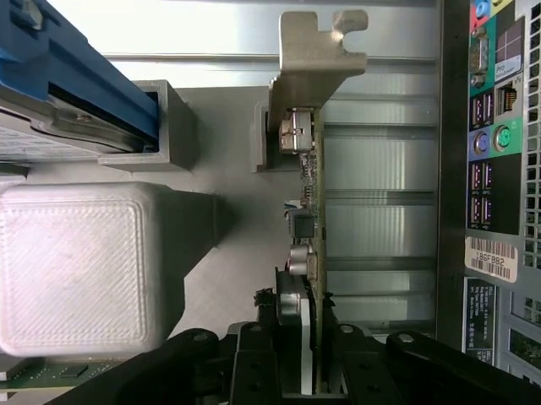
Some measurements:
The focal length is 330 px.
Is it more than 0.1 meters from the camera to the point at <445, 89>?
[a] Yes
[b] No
[a]

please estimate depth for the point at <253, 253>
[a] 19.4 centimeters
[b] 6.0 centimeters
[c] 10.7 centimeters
[a]

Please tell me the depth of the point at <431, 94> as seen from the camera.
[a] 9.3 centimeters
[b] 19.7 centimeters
[b]

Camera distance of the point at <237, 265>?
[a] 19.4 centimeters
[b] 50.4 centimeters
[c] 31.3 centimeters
[a]

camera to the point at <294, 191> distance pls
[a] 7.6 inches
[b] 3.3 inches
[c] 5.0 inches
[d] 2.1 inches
[a]

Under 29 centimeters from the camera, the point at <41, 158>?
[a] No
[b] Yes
[b]

